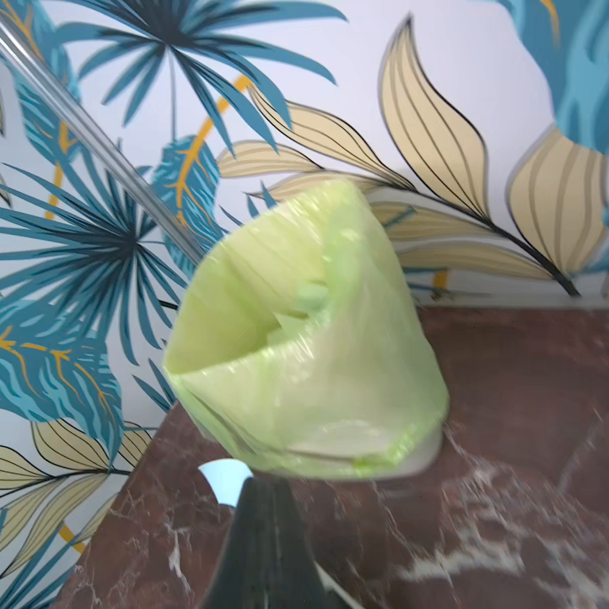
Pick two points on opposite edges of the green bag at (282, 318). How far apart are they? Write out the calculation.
Actual span ≈ 28.7 cm
Edge pixels: (238, 229), (362, 476)
Span in pixels = √((362 - 238)² + (476 - 229)²) = 276 px
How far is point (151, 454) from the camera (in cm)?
68.2
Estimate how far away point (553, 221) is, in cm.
37.5
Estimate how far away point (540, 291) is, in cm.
44.3
